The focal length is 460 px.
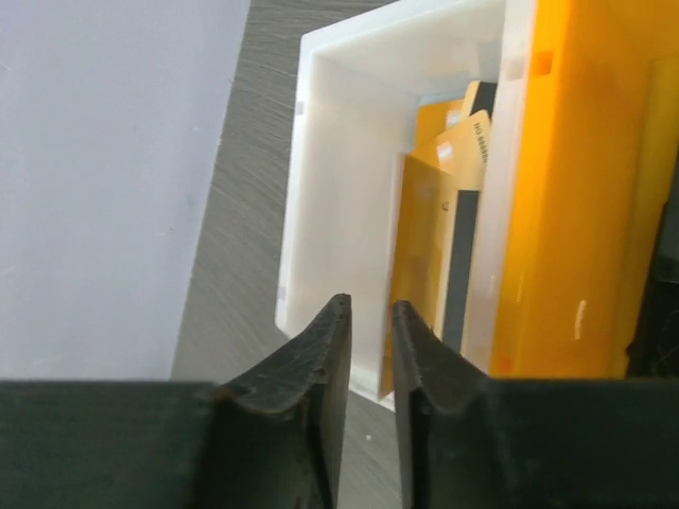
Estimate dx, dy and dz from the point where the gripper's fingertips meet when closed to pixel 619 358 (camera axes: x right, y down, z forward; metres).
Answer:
(0.097, 0.023, 0.016)

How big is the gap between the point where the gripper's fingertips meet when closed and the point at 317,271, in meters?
0.082

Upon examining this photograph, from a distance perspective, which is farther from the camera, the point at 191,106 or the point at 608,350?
the point at 191,106

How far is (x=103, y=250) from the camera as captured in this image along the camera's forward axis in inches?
19.95

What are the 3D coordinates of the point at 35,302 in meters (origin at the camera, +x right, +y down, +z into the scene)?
(-0.308, 0.049, 0.491)

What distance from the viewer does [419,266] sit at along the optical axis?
23.6 cm

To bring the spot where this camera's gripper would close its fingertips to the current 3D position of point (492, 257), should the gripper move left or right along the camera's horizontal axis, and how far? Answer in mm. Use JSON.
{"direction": "right", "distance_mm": 36}

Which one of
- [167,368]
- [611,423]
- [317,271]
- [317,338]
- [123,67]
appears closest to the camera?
[611,423]

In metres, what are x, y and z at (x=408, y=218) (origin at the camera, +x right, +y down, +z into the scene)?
(0.037, -0.019, 0.243)

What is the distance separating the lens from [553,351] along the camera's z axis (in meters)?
0.138

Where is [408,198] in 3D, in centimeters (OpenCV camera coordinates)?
(3.8, -3.0, 24.4)

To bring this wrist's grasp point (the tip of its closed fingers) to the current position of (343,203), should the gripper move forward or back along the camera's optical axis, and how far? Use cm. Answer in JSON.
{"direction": "forward", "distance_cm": 8.3}

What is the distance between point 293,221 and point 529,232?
120 millimetres

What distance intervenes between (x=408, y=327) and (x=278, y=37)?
341mm

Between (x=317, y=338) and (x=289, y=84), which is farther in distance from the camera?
(x=289, y=84)

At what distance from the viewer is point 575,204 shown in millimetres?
134

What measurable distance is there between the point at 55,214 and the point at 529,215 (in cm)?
47.4

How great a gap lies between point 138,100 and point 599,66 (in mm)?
436

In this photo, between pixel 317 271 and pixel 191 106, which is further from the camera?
pixel 191 106

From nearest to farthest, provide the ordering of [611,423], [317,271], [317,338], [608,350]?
[611,423]
[317,338]
[608,350]
[317,271]

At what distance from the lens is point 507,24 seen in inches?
5.20

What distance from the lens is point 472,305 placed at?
0.139m

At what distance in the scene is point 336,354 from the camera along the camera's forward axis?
10.6 centimetres

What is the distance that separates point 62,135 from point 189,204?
0.448 ft

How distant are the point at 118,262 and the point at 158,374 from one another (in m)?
0.172

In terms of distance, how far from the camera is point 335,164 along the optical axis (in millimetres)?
226

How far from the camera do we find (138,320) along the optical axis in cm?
56.4
